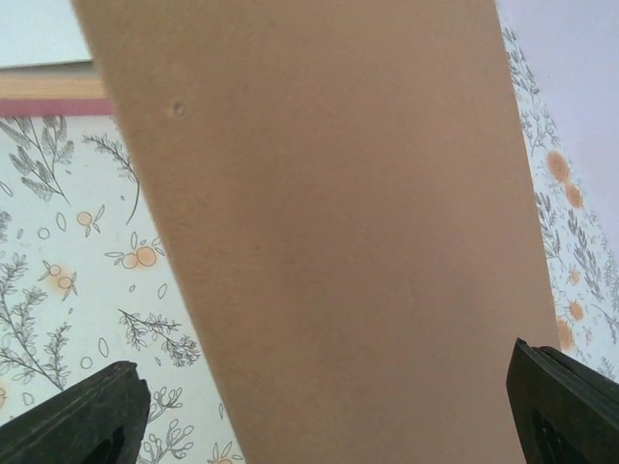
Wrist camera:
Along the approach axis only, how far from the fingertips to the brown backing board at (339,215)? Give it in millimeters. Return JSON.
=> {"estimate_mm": 45}
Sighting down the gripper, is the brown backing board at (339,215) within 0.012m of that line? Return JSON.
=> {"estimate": false}
